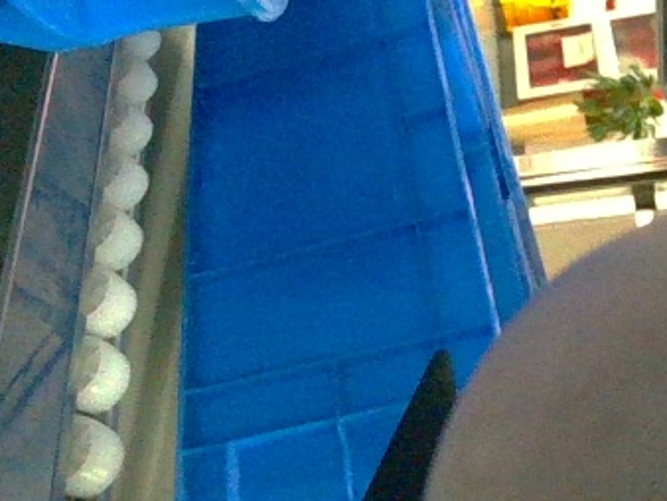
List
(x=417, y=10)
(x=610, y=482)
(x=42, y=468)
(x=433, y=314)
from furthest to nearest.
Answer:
(x=417, y=10), (x=433, y=314), (x=42, y=468), (x=610, y=482)

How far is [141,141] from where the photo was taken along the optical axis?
478 millimetres

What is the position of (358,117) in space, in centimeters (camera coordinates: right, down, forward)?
(1.3, -7.0, 41.5)

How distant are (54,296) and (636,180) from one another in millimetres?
1061

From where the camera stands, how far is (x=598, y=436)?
0.229 feet

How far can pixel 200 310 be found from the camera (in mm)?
387

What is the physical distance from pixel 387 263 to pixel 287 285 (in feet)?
0.160

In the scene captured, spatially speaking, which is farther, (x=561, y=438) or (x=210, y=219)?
(x=210, y=219)

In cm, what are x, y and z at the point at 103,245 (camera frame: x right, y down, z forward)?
(-11.7, -0.3, 42.3)

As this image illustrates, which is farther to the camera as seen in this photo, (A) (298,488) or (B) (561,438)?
(A) (298,488)

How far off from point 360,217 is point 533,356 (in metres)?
0.306

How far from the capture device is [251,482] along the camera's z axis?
347 mm

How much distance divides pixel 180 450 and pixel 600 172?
3.226ft

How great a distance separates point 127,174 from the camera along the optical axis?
0.457 meters

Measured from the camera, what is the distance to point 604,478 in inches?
2.67

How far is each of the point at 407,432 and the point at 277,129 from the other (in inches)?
13.31

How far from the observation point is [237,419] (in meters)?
0.359

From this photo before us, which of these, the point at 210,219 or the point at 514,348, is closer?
the point at 514,348

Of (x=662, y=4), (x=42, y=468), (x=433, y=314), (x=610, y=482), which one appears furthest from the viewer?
(x=662, y=4)

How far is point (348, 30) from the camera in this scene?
1.476ft

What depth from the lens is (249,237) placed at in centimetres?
39.7

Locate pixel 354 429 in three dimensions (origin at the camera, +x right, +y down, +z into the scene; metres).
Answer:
(0.009, 0.075, 0.340)
